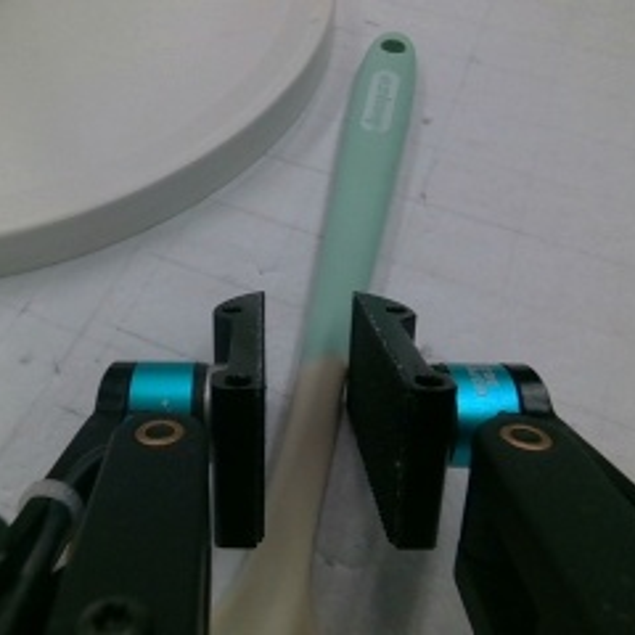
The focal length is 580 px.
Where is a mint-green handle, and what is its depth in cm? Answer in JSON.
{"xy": [377, 120], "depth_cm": 14.5}
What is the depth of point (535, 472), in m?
0.060
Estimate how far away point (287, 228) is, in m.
0.134
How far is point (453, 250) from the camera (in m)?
0.130
